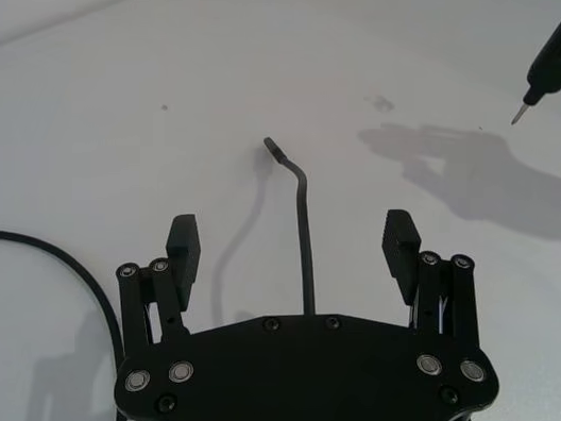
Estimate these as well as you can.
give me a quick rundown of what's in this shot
A black two-finger gripper comes in from the bottom edge over a plain pale surface, with a thin bent black stalk sticking up between its fingers. A black cable curves in at the left, and a dark tool with a thin metal tip pokes in at the upper right. Soft shadows fall across the surface.

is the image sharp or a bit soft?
A bit soft and grainy

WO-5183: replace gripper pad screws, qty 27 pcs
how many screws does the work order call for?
27 pcs

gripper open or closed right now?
Open

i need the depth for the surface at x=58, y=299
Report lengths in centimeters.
22.7

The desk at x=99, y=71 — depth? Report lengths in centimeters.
36.4

